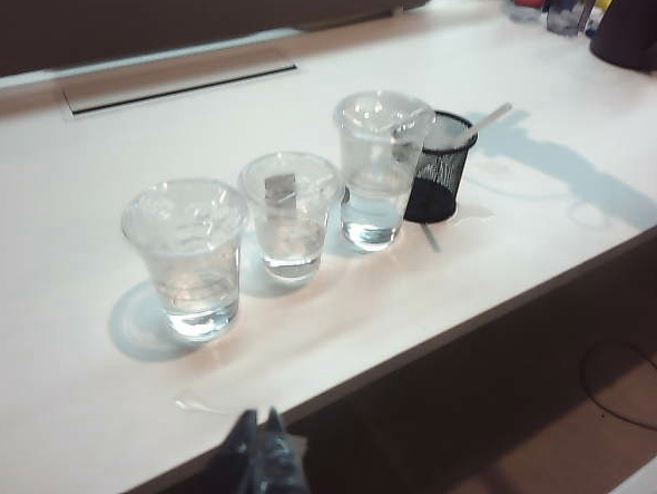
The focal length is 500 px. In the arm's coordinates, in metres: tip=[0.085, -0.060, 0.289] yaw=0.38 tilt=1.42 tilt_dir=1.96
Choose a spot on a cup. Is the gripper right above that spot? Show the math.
Cup: pixel (187, 253)
Spot straight below the gripper: below the picture
Error right in the picture: about -0.084 m
Error up in the picture: about 0.222 m
Picture right, in the arm's axes = (cos(yaw), sin(yaw)) = (cos(0.38), sin(0.38)) = (0.929, 0.371)
Picture up, in the arm's axes = (-sin(yaw), cos(yaw)) = (-0.371, 0.929)
Move = error right * picture right + error up * picture up = -0.084 * (0.929, 0.371) + 0.222 * (-0.371, 0.929) = (-0.160, 0.175) m
Target = tip + move = (0.085, -0.060) + (-0.160, 0.175) = (-0.075, 0.115) m
Distance to move = sqrt((-0.160)^2 + 0.175^2) = 0.237 m
Lined up (within 0.02 m)? 0.237 >= 0.02, so no
